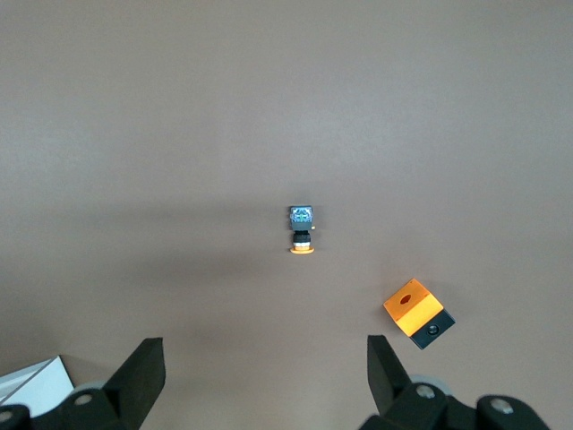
how far away is pixel (539, 402) from the camera in this shot
A rough figure will do.
Answer:
The camera is separated from pixel (539, 402) by 64cm.
Need the farther of the orange block near (417, 311) and pixel (402, 338) from the camera.
Answer:
Seen from the camera, of the orange block near (417, 311) and pixel (402, 338) the further one is pixel (402, 338).
Compute the depth of the button near (303, 229) in camera coordinates. A rough figure will do.
Answer:
In this image, the depth of the button near (303, 229) is roughly 56cm.
What's the depth of pixel (20, 135) in this frame? A rough figure will do.
Answer:
From the lens, pixel (20, 135) is about 56cm away.
distance from camera to pixel (533, 314)? A rough figure will do.
Answer:
Relative to the camera, pixel (533, 314) sits at a depth of 61cm.
Tell me how far into the scene pixel (232, 339) sits, measured from the camera. A rough figure will do.
Answer:
From the viewpoint of this photo, pixel (232, 339) is 62cm away.
